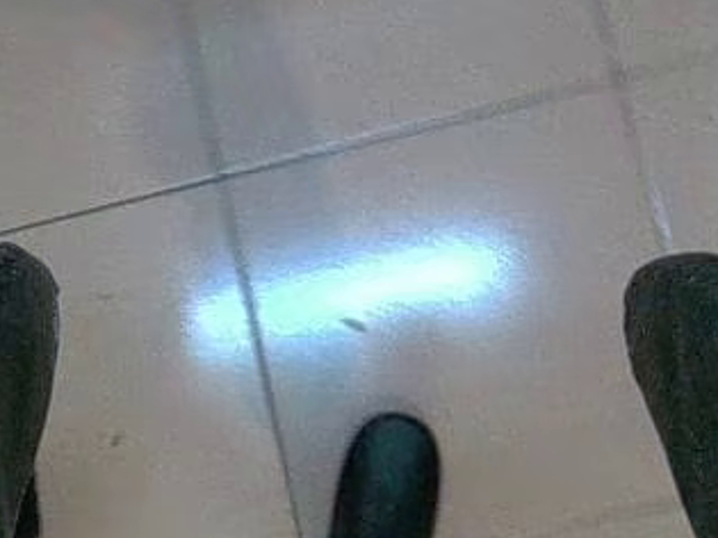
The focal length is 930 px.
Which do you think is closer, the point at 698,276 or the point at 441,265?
the point at 698,276

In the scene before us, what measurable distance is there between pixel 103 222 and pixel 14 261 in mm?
601

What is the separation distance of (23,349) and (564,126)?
1.979 feet

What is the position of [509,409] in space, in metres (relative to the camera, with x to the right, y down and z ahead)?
(0.104, 0.097, 0.650)

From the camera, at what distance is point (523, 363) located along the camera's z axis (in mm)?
650

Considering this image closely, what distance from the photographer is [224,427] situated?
2.186 ft

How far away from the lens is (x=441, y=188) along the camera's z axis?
2.164ft

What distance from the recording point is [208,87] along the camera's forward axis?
0.67 meters

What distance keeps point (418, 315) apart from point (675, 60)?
0.25 metres

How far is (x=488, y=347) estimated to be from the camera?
0.65 metres

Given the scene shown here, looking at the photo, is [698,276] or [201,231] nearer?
[698,276]

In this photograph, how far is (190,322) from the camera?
0.67 m

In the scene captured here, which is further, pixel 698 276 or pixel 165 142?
pixel 165 142

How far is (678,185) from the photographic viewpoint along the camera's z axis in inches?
25.44

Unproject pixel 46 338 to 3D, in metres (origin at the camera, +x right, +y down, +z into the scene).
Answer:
(-0.033, 0.007, 0.094)

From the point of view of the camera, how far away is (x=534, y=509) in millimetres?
646

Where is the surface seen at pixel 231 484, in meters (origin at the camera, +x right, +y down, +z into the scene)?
(-0.092, 0.154, 0.661)

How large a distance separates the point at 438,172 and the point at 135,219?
0.23 m

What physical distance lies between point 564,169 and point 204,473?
0.34m

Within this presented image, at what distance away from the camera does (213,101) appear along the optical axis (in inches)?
26.28

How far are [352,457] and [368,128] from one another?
23.4cm
